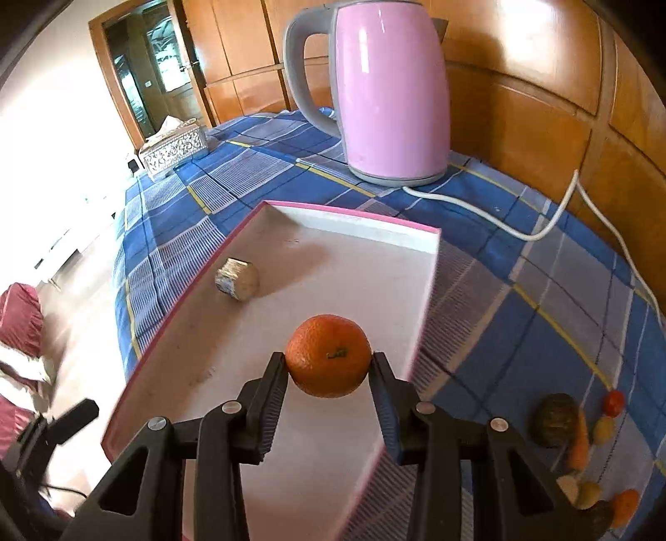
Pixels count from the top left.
**Question:** How far from the small wrapped block @ x=236, y=284 is the pink-rimmed tray @ x=421, y=333?
**Answer:** 14.2 cm

**Question:** I'm curious how wide the small wrapped block is.
**Answer:** 3.7 cm

**Question:** How far does the soft checked cloth lie from the point of view of this shot?
**Answer:** 17.9 cm

**Question:** is the orange thinner than 5.1 cm across
True or false?
**Answer:** True

